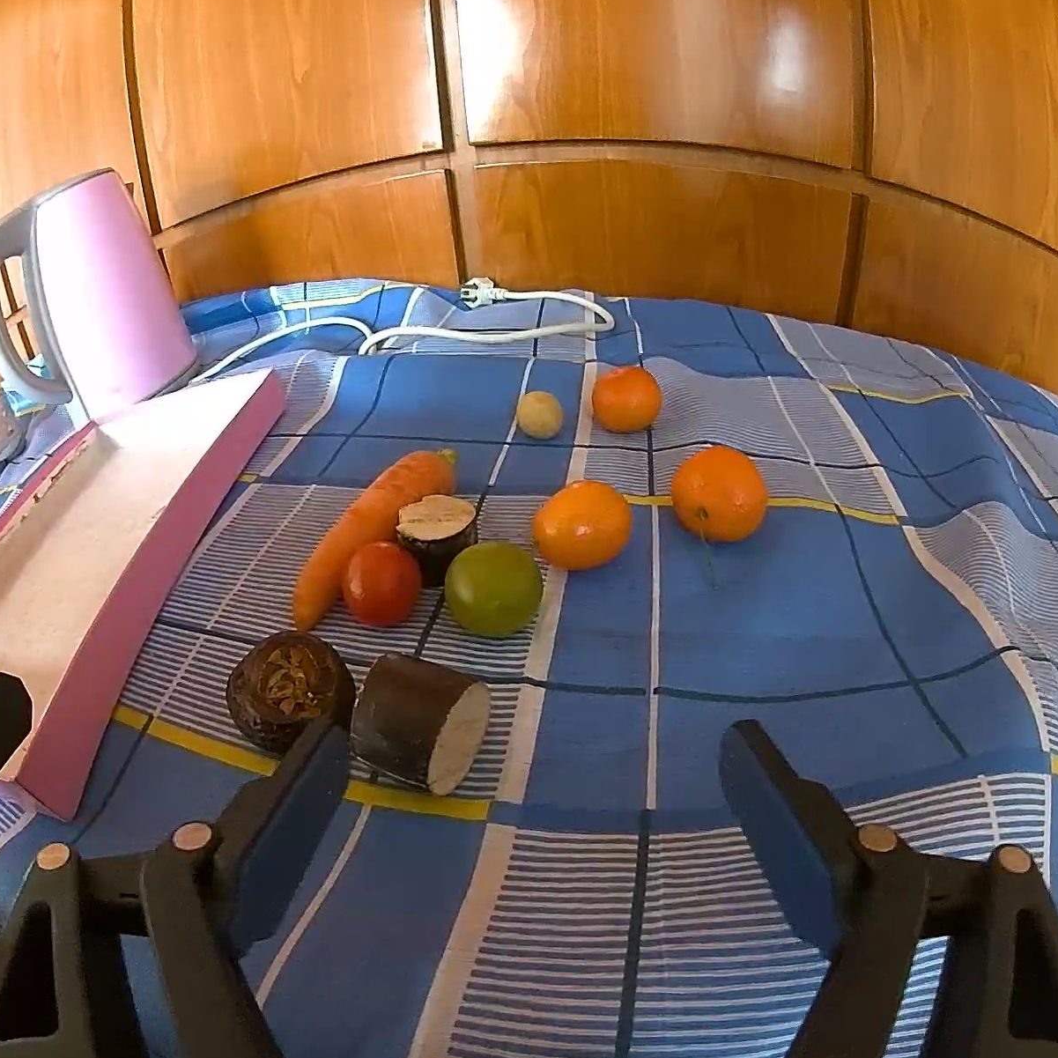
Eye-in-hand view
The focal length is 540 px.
Q: With respect to the green fruit near (x=492, y=580), does the small pale fruit near (x=536, y=412) appear down or up in the frame?
A. down B. up
A: B
Q: Select farther or closer: relative to the camera, which way must the small pale fruit near (x=536, y=412) move to reach the green fruit near (x=492, y=580)?
A. closer B. farther
A: A
Q: Does the green fruit near (x=492, y=580) measure over 3 inches across?
A. No B. Yes
A: A
Q: What displacement of the red tomato near (x=380, y=580), in camera-frame left/right, up/down and forward/back, would make it coincide with the carrot near (x=424, y=472)?
A. right 0.3 inches; down 1.8 inches; forward 1.7 inches B. right 0.3 inches; up 1.8 inches; forward 1.7 inches
A: B
Q: width of the red tomato near (x=380, y=580) less than 2 inches?
A. No B. Yes
A: B
